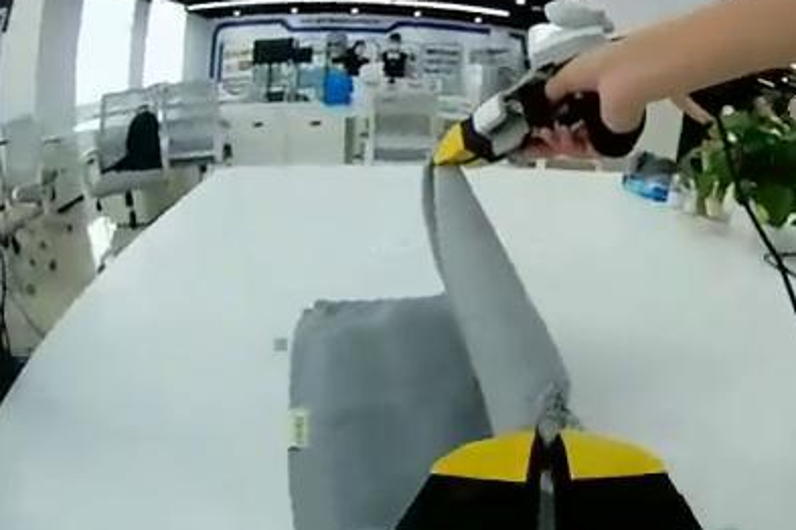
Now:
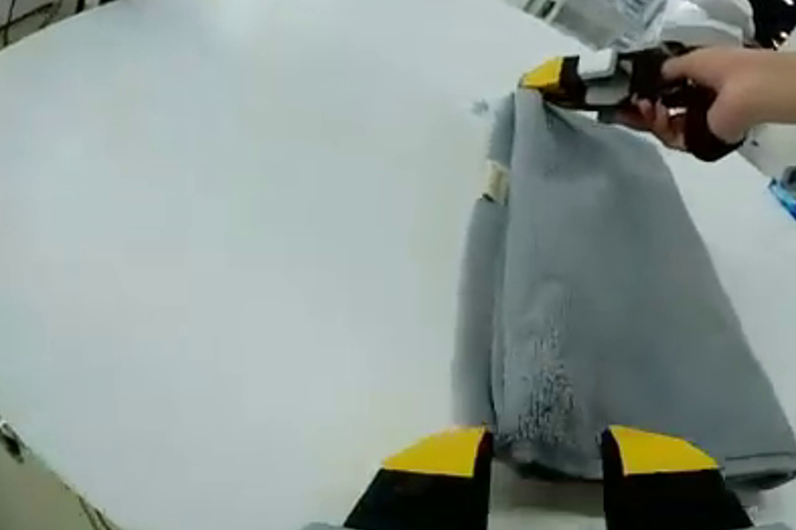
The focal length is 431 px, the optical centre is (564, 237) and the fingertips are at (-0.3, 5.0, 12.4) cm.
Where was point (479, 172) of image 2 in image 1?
[285, 426]
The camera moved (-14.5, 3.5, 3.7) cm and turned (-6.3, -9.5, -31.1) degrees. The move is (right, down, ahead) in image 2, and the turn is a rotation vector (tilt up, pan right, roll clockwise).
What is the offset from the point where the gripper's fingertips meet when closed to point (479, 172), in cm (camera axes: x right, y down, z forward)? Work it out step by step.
Match in image 1: (285, 426)
Lens distortion: too large to triangulate
Estimated depth ≈ 26.5 cm
Right of the camera = (x - centre x) * depth / focal length = (479 - 564) * 26.5 / 431 = -5.2 cm
Down from the camera = (y - centre y) * depth / focal length = (172 - 237) * 26.5 / 431 = -4.0 cm
Offset = (right, down, depth) - fingertips = (-5.2, -4.0, 26.5) - (-0.3, 5.0, 12.4) = (-4.9, -9.0, 14.1) cm
Would the fingertips close on that exact spot? no
